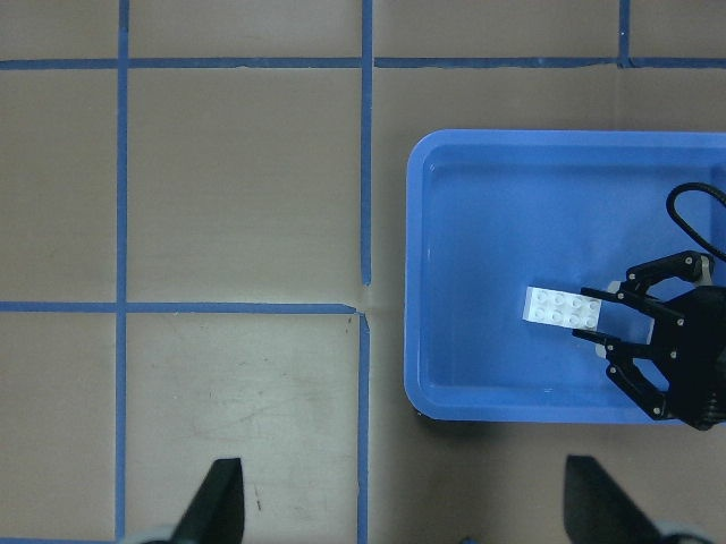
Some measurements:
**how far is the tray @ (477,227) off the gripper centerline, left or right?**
Right: 92 millimetres

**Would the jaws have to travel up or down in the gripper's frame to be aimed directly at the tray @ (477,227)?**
Up

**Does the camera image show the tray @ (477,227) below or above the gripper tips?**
Above

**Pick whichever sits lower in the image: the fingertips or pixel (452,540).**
Pixel (452,540)

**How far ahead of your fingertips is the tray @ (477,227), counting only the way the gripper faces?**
358 millimetres

